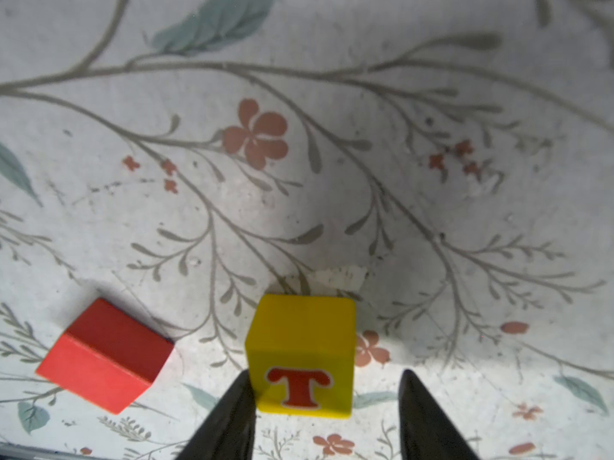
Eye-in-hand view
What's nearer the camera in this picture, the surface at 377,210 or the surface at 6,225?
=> The surface at 377,210.
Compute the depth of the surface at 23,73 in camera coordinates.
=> 7.0 centimeters.
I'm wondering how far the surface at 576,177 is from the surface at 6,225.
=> 15.6 centimeters.
